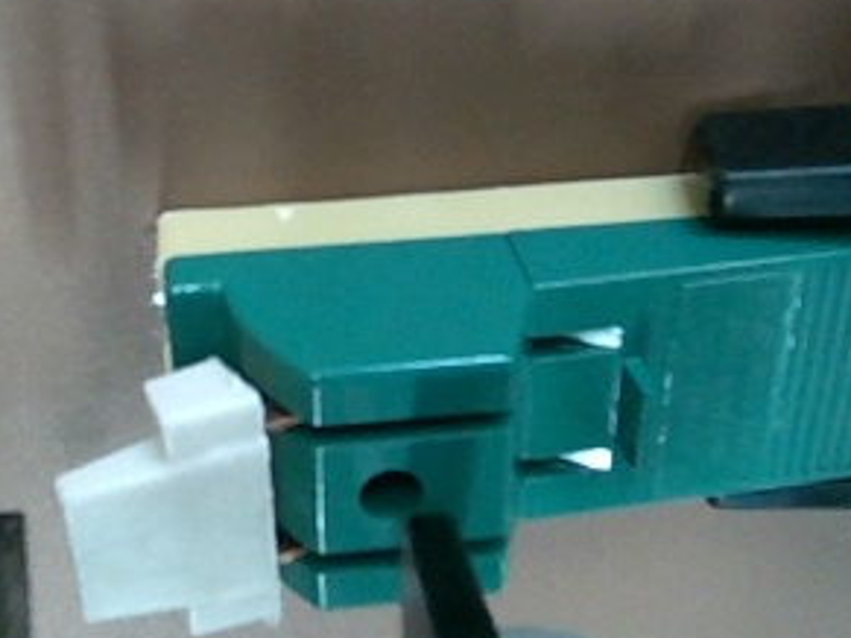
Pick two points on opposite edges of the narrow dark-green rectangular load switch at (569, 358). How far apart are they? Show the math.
True span ≈ 5.0 cm
Edges: (557, 184), (580, 511)
Span in pixels = √((580 − 557)² + (511 − 184)²) = 328 px
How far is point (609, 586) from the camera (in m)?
0.22
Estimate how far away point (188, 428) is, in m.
0.14
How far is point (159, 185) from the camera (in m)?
0.18
